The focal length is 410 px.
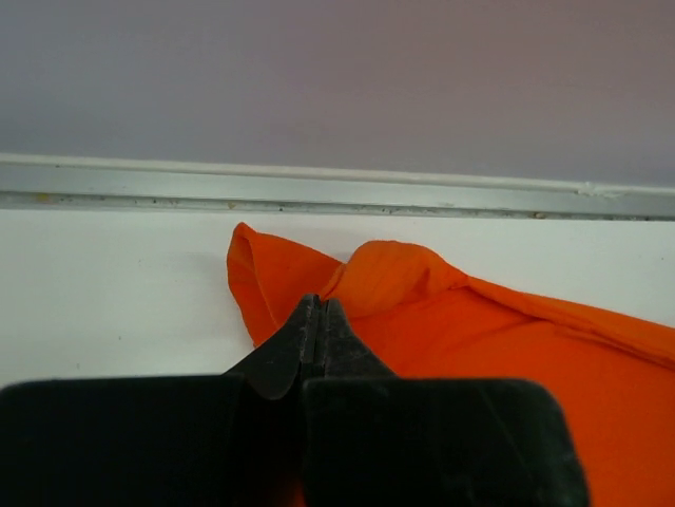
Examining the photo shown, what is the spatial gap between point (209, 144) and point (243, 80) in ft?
0.239

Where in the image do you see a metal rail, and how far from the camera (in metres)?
(317, 190), 0.325 metres

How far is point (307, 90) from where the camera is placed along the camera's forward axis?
0.240 metres

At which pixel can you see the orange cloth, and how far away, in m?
[475,338], 0.283 m

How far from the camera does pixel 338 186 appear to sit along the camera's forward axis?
0.331m

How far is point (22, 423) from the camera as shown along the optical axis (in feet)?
0.105

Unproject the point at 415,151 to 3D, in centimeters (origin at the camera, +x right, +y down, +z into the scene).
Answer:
(5.6, -8.2, 31.2)

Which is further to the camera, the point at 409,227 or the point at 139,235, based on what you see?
the point at 409,227

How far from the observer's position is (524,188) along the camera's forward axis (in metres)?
0.366

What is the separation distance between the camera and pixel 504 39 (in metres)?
0.209

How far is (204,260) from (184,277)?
17 mm

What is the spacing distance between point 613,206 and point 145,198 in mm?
406

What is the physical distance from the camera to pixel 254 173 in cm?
32.0

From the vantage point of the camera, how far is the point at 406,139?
296 millimetres

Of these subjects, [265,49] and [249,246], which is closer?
[265,49]

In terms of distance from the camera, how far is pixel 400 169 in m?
0.336

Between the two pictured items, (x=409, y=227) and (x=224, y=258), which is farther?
(x=409, y=227)

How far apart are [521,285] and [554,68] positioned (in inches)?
6.43

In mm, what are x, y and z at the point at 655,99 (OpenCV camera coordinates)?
(204, -103, 264)
